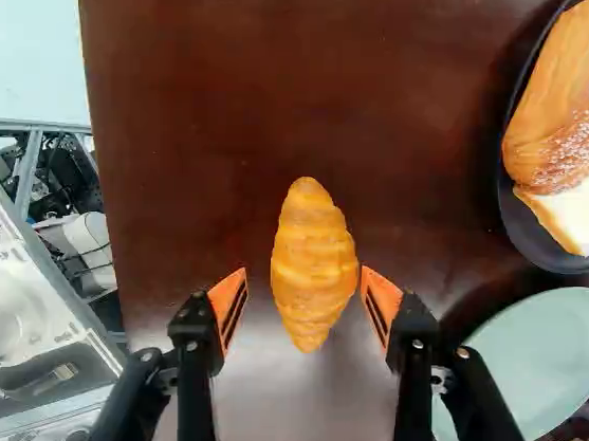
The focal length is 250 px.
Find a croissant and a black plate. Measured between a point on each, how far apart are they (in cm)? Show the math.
Croissant: pixel (315, 259), depth ≈ 17.3 cm
Black plate: pixel (536, 245), depth ≈ 24.2 cm
Gap across the image ≈ 21.8 cm
Depth gap = 24.2 - 17.3 = 6.9 cm
Distance = √(gap across the image² + depth gap²) = √(21.8² + 6.9²) = 22.9 cm
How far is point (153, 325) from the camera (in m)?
0.215
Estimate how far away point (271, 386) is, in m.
0.258
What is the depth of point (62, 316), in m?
0.405
